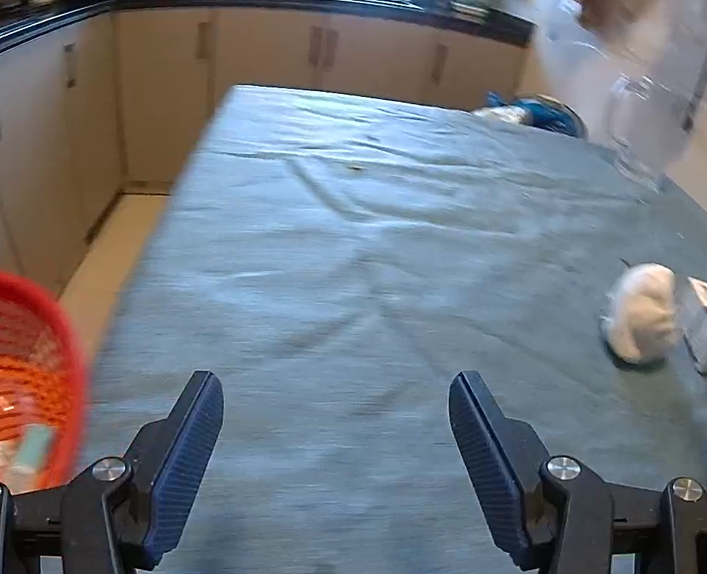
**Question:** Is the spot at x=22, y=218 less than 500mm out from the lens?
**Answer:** no

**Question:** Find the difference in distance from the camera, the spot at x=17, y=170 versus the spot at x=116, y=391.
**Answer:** 639mm

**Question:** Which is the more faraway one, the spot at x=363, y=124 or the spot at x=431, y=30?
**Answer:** the spot at x=431, y=30

